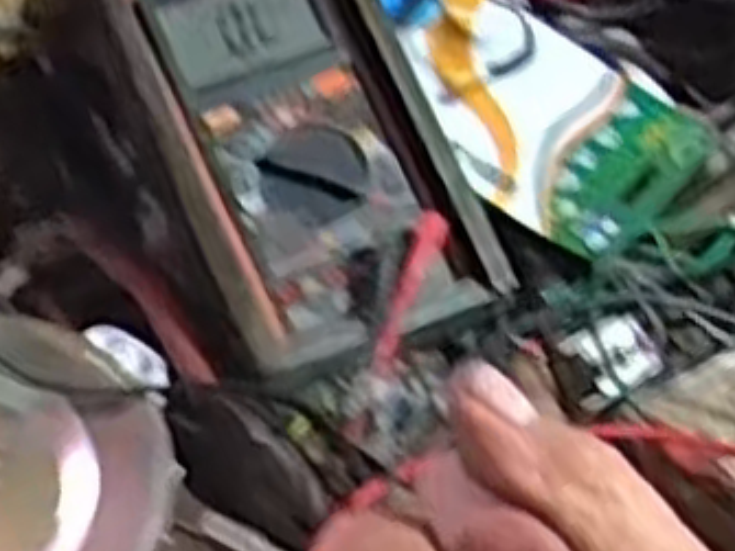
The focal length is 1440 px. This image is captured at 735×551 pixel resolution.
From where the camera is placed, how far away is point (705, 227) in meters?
0.62

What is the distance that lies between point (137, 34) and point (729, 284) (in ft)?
0.86

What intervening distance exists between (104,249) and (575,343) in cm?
19.0

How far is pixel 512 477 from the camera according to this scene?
0.863 ft

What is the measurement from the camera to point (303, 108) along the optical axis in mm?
574

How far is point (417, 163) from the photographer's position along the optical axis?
0.57 metres

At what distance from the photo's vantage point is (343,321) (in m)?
0.54

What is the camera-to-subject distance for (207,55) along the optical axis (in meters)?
0.57

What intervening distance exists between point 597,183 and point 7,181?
27.2 centimetres

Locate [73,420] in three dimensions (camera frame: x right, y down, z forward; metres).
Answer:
(-0.105, 0.052, 0.509)

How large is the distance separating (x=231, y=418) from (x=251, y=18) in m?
0.17

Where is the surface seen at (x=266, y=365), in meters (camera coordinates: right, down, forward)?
(-0.036, 0.032, 0.517)

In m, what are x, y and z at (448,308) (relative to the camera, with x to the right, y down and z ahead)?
(0.030, 0.012, 0.544)

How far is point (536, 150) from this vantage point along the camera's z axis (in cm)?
62.1

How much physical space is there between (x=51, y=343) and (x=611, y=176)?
24.2 cm

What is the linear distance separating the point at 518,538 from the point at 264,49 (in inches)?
14.07

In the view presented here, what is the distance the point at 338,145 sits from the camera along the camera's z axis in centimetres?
57.2

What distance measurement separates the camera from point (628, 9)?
2.344 ft
